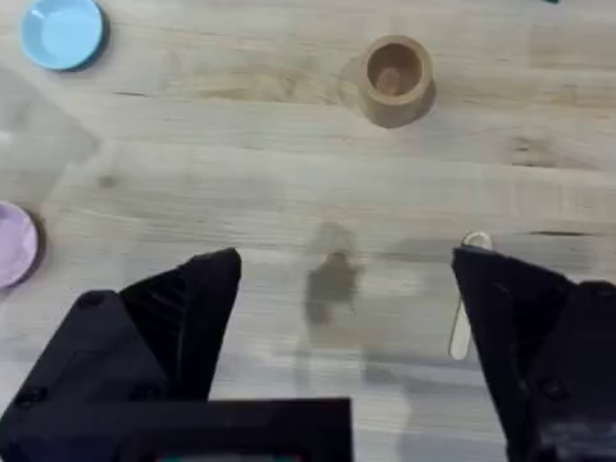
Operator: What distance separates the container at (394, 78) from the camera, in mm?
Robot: That's 411 millimeters.
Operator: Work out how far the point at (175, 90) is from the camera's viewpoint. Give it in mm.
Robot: Its depth is about 444 millimeters.
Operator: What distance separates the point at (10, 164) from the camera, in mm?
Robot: That's 456 millimeters.
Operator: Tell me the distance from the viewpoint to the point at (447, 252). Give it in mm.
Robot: About 402 millimeters.
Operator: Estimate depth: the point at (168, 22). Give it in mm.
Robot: That's 452 millimeters.
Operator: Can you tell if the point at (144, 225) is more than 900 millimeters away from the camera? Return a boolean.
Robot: False
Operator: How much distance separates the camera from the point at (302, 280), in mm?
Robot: 415 millimeters, roughly.
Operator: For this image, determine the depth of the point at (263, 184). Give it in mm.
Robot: Looks like 427 millimeters.
